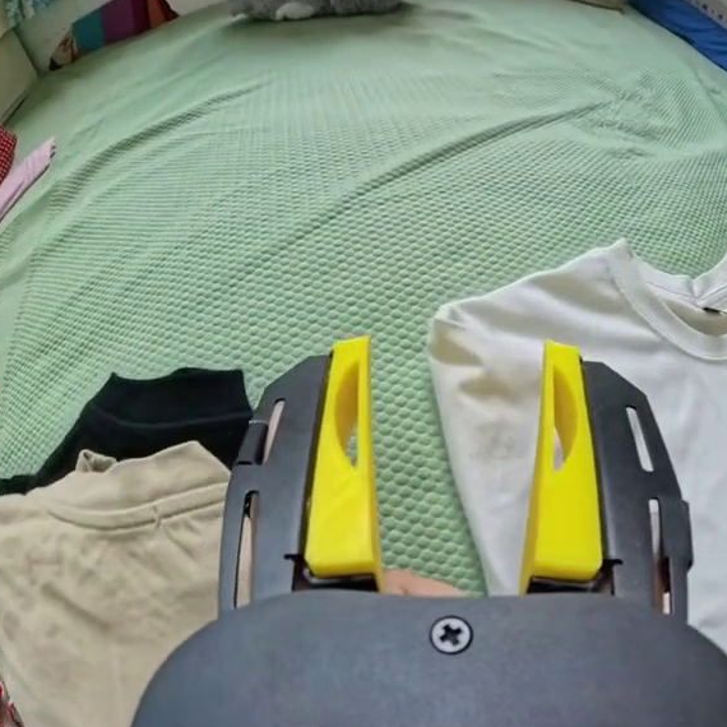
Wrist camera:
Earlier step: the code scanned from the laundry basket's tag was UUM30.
how far behind the surface at (226, 322), depth-wise, is the surface at (484, 171) in cm? Answer: ~3.9 cm
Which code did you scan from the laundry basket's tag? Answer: The code I scanned from the laundry basket's tag was UUM30.
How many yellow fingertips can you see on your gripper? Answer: I can see two yellow fingertips on my gripper.
Tell me if the green bed cover near (352, 162) is nearer to the camera than 40 cm. Answer: yes
For this image, is the camera closer to the surface at (364, 299) or not, when compared with the surface at (638, 521)? Answer: no
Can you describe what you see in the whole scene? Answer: I see a bed with a textured green cover, and my gripper reaching in from the bottom of the view. A white garment lies on the right, with beige and black garments on the left. Something grey and fluffy sits at the far edge, with other colourful fabrics around the sides.
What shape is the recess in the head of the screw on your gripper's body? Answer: The recess in the screw head is shaped like a cross.
I need to know which is nearer the camera, the surface at (492, 510) or the surface at (651, 70). Answer: the surface at (492, 510)
